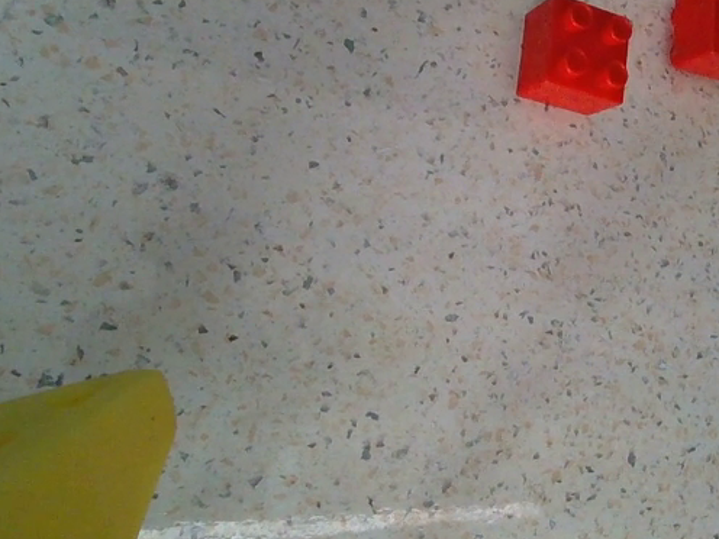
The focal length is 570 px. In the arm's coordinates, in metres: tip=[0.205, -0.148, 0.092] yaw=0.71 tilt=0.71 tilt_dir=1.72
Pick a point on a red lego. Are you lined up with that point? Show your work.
Red lego: pixel (574, 47)
Going straight down, the gripper lands at: (336, 337)
Gap right in the picture ≈ 0.070 m
Gap up in the picture ≈ 0.093 m
Picture right, in the arm's axes = (cos(yaw), sin(yaw)) = (cos(0.71), sin(0.71)) = (0.758, 0.652)
Picture up, in the arm's axes = (-sin(yaw), cos(yaw)) = (-0.652, 0.758)
Move = gap right × picture right + gap up × picture up = 0.070 × (0.758, 0.652) + 0.093 × (-0.652, 0.758) = (-0.008, 0.116) m
New position = tip + move = (0.205, -0.148) + (-0.008, 0.116) = (0.197, -0.032) m
Distance to move = √((-0.008)² + 0.116²) = 0.116 m
Lined up (within 0.02 m)? 0.116 ≥ 0.02, so no
